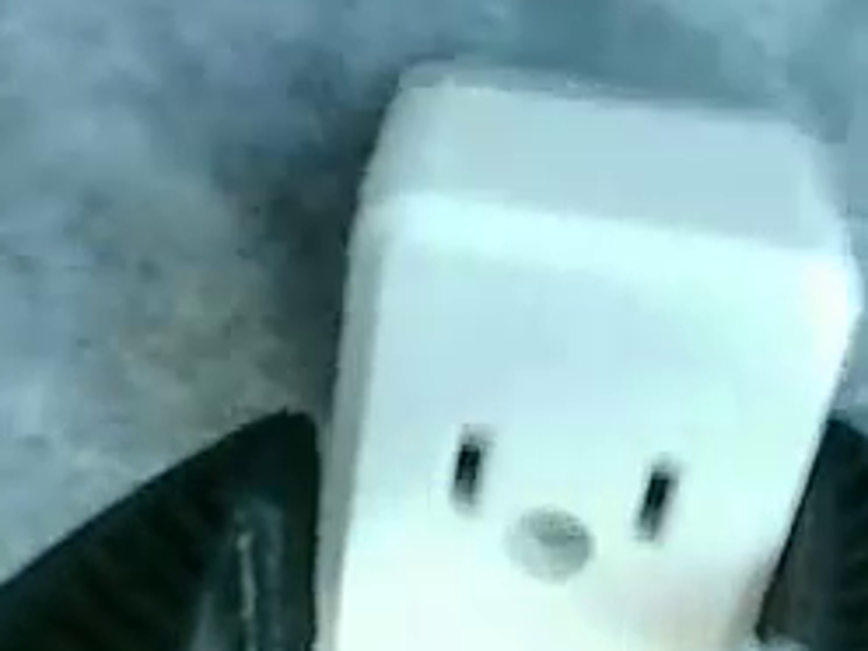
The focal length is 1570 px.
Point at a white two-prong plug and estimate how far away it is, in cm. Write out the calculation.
Position in the image: (603, 285)
Endpoints: (333, 417), (800, 493)
Apparent size = √((800 - 333)² + (493 - 417)²) = 473 px
Physical size ≈ 3.2 cm
Distance = focal length × physical size / apparent size = 1570 × 3.2 / 473 = 10.6 cm
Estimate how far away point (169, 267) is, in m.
0.127
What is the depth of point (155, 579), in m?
0.104
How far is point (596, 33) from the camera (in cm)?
11.3
